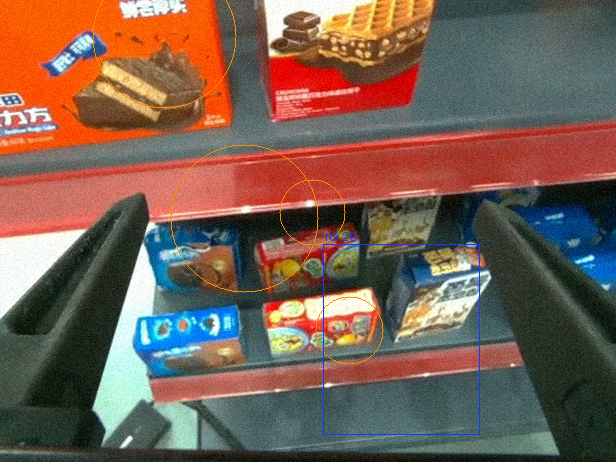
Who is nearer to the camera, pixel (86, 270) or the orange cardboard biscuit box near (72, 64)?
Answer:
Pixel (86, 270), it seems.
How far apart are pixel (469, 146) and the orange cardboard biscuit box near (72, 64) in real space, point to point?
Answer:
approx 9.8in
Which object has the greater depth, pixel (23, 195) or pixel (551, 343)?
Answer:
Pixel (23, 195), it's more distant.
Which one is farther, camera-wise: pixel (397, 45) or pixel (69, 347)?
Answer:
Pixel (397, 45) is the more distant one.
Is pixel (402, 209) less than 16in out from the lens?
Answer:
No
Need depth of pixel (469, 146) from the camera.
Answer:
Roughly 11.1in.
